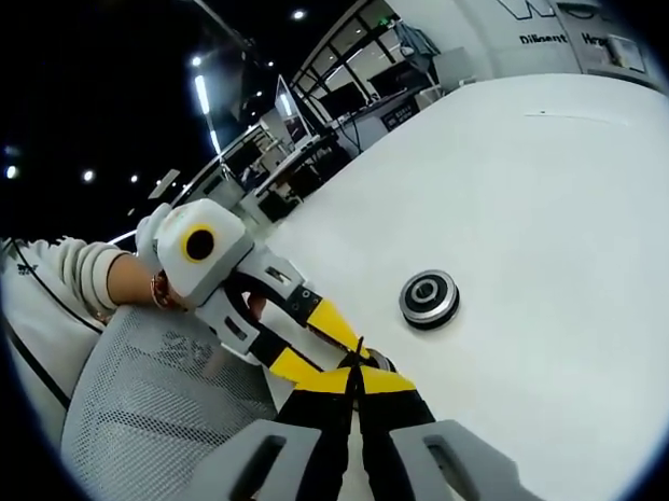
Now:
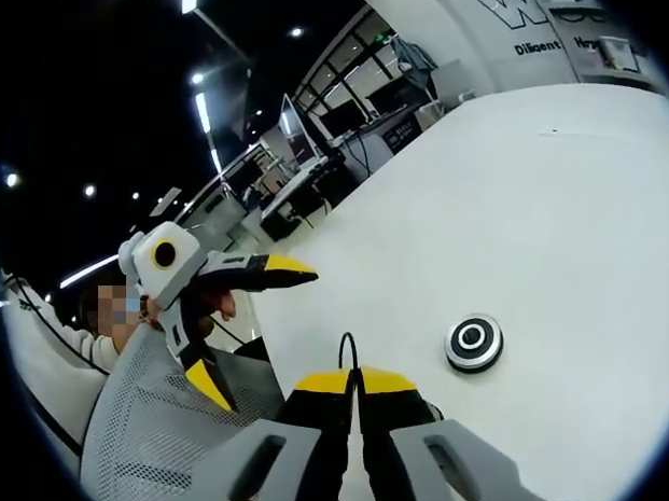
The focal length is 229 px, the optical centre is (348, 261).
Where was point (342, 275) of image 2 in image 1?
[321, 243]
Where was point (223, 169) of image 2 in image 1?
[222, 150]
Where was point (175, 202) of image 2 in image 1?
[173, 183]
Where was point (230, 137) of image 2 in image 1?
[228, 118]
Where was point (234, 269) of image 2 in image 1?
moved
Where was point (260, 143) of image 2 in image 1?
[259, 125]
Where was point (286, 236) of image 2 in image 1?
[283, 216]
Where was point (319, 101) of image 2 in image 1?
[320, 84]
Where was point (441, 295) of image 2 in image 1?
[406, 257]
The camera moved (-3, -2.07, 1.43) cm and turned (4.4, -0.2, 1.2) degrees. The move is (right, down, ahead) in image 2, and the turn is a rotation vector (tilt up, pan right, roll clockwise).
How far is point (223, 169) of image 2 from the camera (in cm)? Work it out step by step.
In image 1: (222, 150)
Lens distortion: too large to triangulate
Estimated depth ≈ 406.1 cm
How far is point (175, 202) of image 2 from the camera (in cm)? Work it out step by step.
In image 1: (173, 183)
Lens distortion: too large to triangulate
Estimated depth ≈ 378.5 cm
